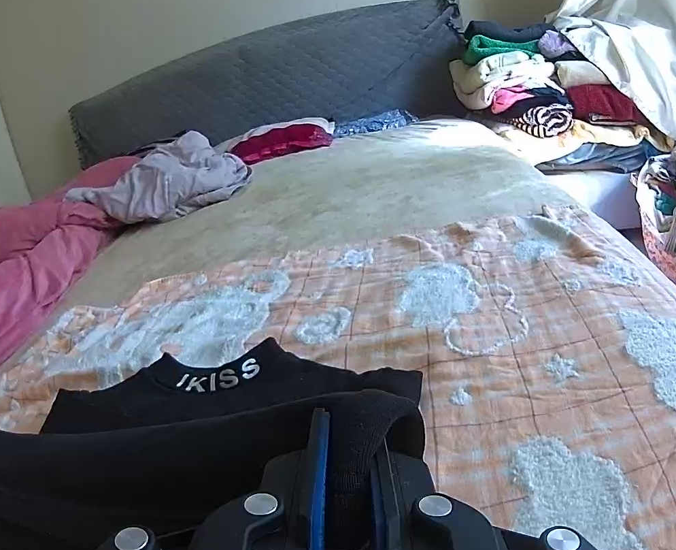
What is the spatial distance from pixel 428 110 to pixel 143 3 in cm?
174.0

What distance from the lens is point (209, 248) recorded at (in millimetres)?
823

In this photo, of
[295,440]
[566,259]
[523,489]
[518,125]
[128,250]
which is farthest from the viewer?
[518,125]

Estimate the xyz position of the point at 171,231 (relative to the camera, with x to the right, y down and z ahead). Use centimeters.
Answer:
(-43.5, -12.0, 103.4)

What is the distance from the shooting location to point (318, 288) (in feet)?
1.810

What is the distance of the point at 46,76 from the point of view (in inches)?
79.22

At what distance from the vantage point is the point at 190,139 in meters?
1.214

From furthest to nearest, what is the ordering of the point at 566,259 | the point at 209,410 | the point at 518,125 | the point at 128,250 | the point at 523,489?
1. the point at 518,125
2. the point at 128,250
3. the point at 566,259
4. the point at 209,410
5. the point at 523,489

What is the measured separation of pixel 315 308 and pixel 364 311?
0.218 feet

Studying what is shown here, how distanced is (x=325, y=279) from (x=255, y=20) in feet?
6.477

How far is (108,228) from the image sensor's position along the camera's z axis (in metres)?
1.157

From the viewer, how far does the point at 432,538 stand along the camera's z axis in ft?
0.211

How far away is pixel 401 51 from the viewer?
1.755 m

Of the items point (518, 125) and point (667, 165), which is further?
point (518, 125)

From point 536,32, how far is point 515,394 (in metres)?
1.669

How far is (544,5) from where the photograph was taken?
1.672m

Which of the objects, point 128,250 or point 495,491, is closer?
point 495,491

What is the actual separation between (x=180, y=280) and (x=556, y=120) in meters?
1.322

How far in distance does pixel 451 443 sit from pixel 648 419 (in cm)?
15.9

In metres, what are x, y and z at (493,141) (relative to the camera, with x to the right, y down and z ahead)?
(0.455, -0.405, 1.137)

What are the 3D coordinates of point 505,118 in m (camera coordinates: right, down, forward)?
(0.617, -0.597, 1.400)

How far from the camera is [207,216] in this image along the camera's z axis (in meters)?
1.064

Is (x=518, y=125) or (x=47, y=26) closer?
(x=518, y=125)
